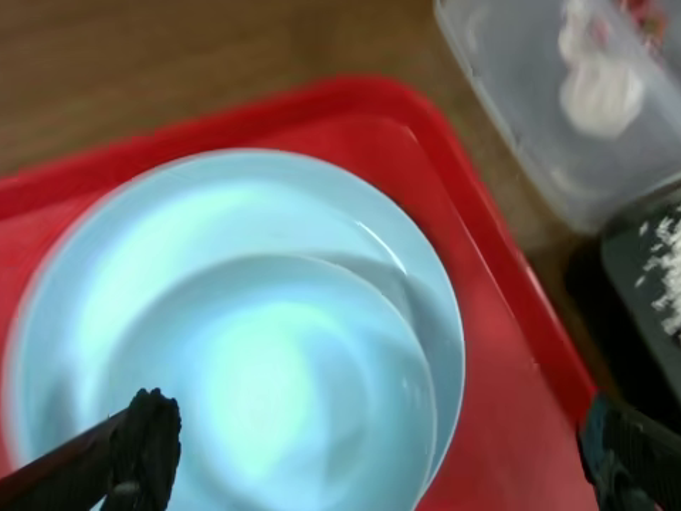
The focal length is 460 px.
Q1. How far is point 9,64 from me, looking through this camera? Report lengths in centimeters. No need to be exact. Write numbers in words.
A1. twenty-five centimetres

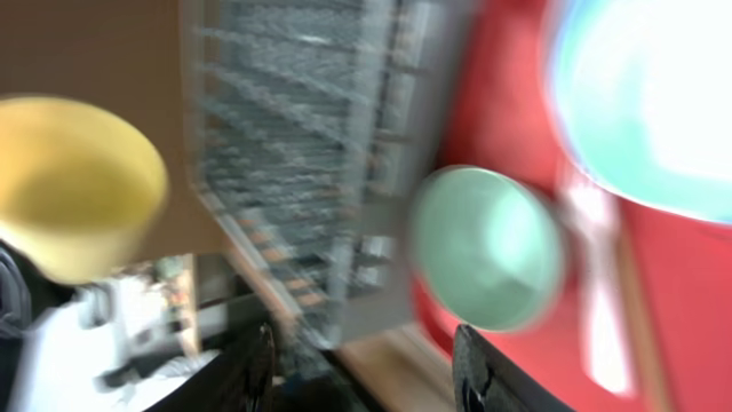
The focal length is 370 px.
Q2. How far is point 254,374 from me, looking through this camera? Report lengths in centimeters. No need to be exact. Write numbers in words.
A2. eight centimetres

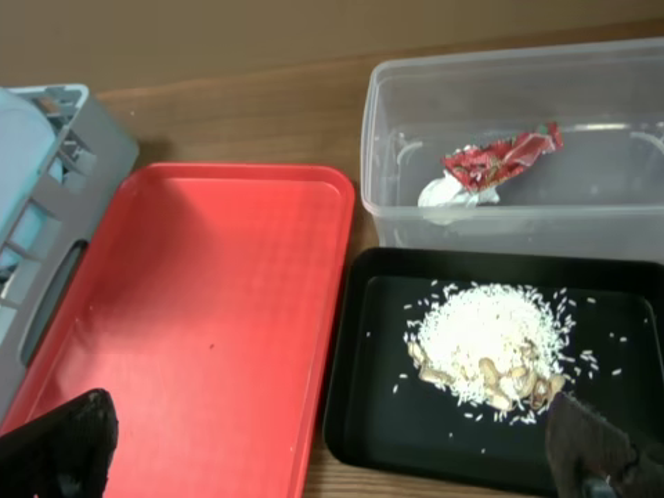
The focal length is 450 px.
Q3. How far is point 263,411 from me, looking through this camera? Report lengths in centimeters. No need to be exact. Write numbers in words.
A3. thirty-nine centimetres

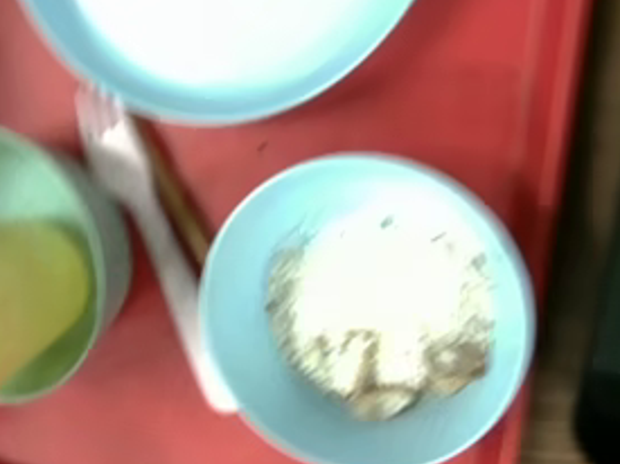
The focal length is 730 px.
Q4. How far is point 422,212 from me, looking through this camera? Report lengths in centimeters. No need to be exact. Write numbers in words.
A4. twenty-nine centimetres

